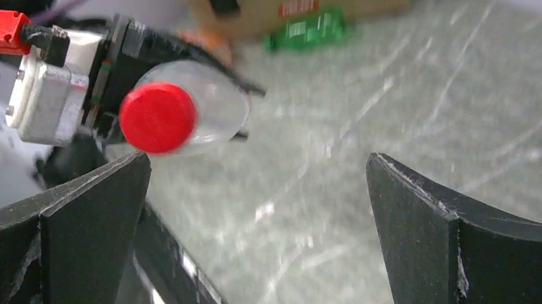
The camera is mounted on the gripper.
**Horizontally in the image, which side of the red cap @ column 156, row 108 is the gripper on?
A: right
B: left**
A

**gripper left or right of the bottle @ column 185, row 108?
A: left
B: right**
B

